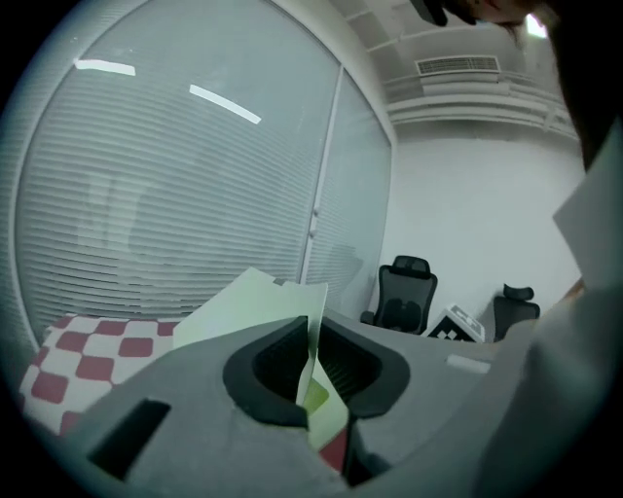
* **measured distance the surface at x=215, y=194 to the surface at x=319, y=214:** 479 millimeters.
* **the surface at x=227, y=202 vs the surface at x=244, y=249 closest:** The surface at x=227, y=202.
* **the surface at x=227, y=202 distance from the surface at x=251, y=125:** 294 millimeters.
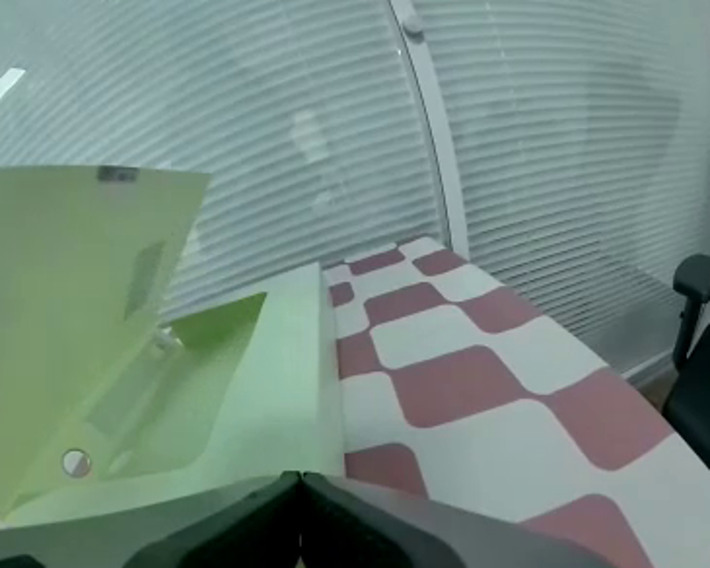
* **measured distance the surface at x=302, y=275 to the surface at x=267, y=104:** 307 millimeters.
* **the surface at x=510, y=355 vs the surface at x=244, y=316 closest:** The surface at x=510, y=355.
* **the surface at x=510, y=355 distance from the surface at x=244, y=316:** 281 millimeters.
